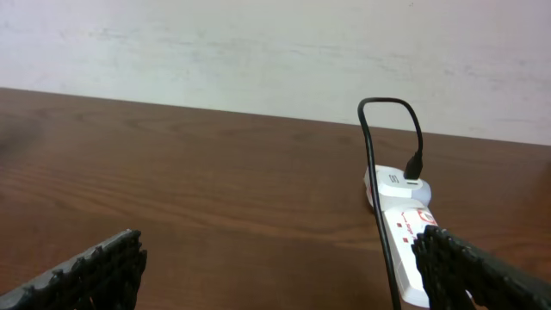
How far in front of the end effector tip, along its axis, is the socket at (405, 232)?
Approx. 0.17 meters.
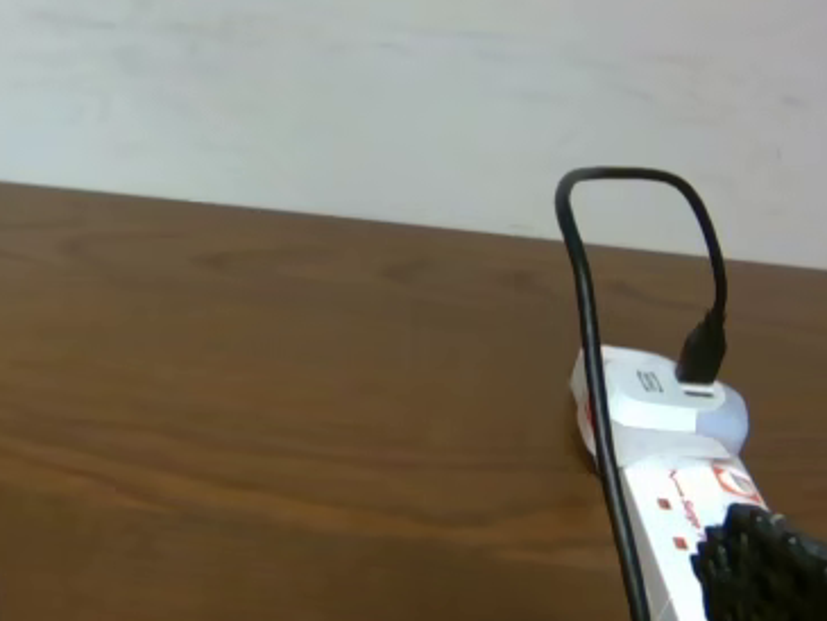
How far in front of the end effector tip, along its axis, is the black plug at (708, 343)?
Approx. 0.22 meters.
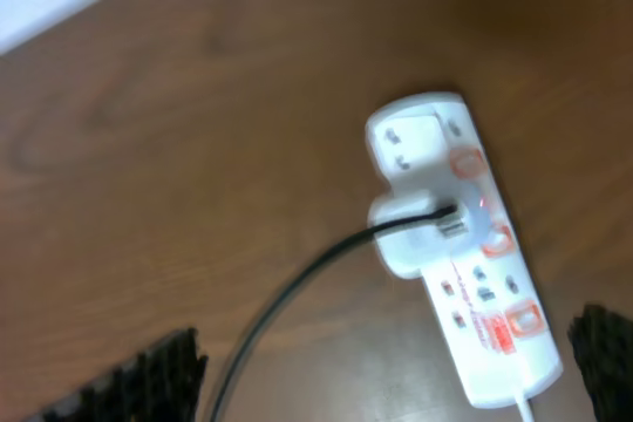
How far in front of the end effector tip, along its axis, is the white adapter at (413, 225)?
Approx. 0.13 meters.
